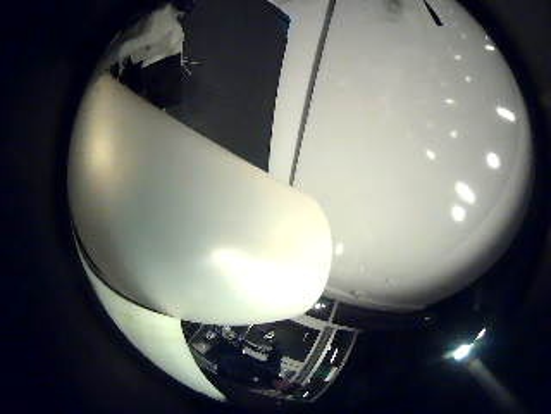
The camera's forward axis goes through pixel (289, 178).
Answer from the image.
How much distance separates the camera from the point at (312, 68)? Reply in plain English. I'd say 433 mm.
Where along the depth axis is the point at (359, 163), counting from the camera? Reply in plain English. Looks like 554 mm.
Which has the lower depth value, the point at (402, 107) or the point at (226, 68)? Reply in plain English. It's the point at (226, 68).
